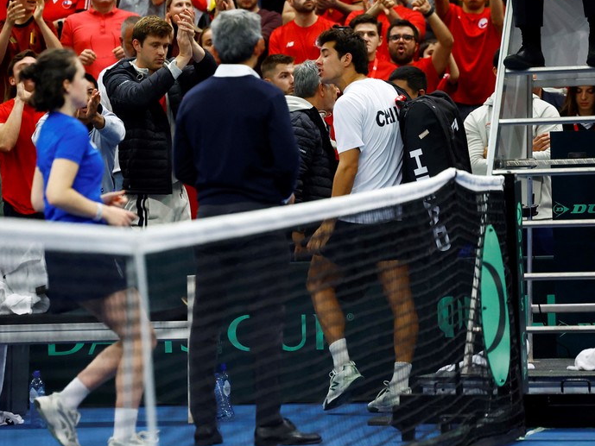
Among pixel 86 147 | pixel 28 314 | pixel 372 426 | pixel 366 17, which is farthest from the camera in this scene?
pixel 366 17

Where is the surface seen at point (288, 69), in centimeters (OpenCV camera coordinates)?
(-8, -125, 1880)

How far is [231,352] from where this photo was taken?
17.6m

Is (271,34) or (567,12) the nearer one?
(567,12)

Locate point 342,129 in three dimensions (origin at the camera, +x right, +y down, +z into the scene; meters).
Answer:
(0.30, -0.61, 15.21)

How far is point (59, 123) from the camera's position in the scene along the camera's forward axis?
1073cm

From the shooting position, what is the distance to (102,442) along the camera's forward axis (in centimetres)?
1131

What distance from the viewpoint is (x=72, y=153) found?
10609 millimetres

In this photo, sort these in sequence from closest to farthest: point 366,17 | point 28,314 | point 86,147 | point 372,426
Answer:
point 86,147 → point 372,426 → point 28,314 → point 366,17

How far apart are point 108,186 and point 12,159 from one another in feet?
5.86

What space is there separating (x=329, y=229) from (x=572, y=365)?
17.2 feet

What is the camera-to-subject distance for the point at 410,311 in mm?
13490

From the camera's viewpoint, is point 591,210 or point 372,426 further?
point 591,210

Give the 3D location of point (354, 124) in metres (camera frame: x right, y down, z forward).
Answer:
(0.37, -0.64, 15.11)

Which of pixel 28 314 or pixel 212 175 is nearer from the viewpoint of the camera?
pixel 212 175

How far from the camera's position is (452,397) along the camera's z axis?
41.3 ft

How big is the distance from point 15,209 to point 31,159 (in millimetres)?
467

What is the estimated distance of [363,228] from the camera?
12.3 metres

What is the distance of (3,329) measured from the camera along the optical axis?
609 inches

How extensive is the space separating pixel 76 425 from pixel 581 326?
181 inches

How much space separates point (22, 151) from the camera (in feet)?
67.1

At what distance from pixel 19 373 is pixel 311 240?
24.2ft

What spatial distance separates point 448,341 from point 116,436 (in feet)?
14.5
